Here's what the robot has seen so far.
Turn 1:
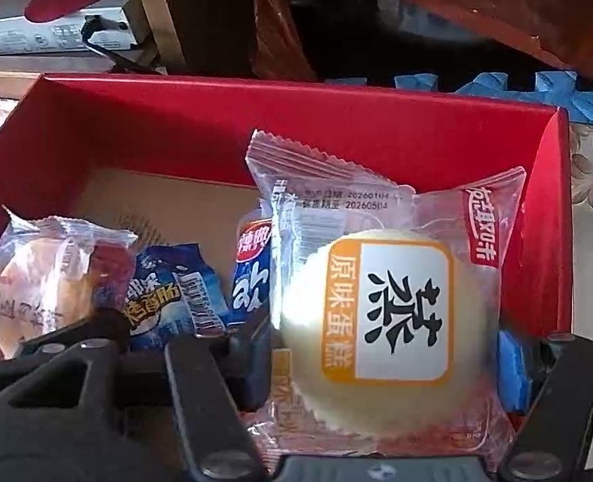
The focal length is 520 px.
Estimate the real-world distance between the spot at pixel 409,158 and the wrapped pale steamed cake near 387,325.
14.0 centimeters

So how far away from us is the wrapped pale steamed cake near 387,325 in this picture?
11.3 centimeters

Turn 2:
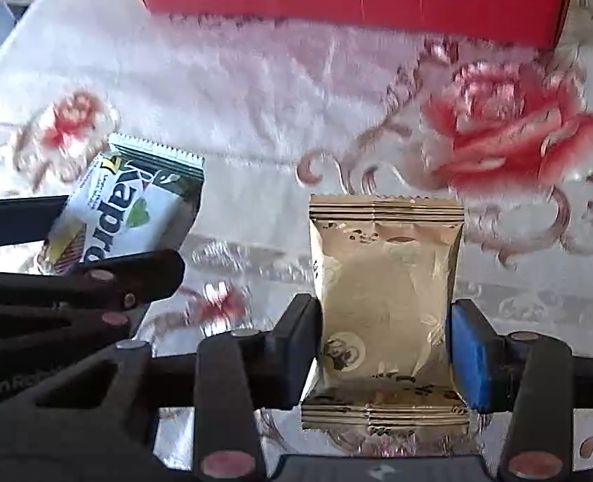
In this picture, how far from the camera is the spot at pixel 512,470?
5.6 centimeters

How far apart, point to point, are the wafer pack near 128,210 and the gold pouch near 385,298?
10.7 centimeters

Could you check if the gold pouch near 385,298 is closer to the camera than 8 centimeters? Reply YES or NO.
NO

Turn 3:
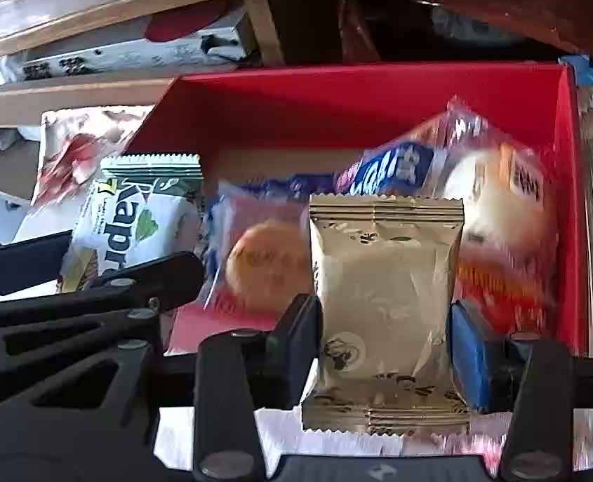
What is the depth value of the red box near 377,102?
33.6 centimeters

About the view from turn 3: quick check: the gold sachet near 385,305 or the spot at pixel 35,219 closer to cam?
the gold sachet near 385,305

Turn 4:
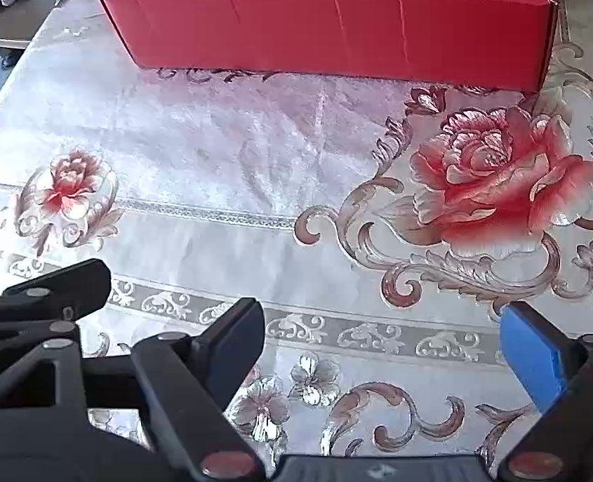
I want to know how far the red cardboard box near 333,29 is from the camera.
27.9 centimeters

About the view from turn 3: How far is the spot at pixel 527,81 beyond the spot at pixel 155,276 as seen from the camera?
13.0 centimeters

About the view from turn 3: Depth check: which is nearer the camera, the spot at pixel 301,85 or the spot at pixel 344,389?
the spot at pixel 344,389

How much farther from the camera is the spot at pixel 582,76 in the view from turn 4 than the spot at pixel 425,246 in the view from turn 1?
15.2 centimeters

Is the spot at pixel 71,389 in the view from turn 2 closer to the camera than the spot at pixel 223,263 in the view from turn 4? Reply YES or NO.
YES

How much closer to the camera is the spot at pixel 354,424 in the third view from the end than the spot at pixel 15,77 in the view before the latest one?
41.2 centimeters

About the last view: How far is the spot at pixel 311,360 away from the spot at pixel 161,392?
16.6 centimeters

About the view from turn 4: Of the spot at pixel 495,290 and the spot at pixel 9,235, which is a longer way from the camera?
the spot at pixel 9,235

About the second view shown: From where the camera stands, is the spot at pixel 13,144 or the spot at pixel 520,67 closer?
the spot at pixel 520,67

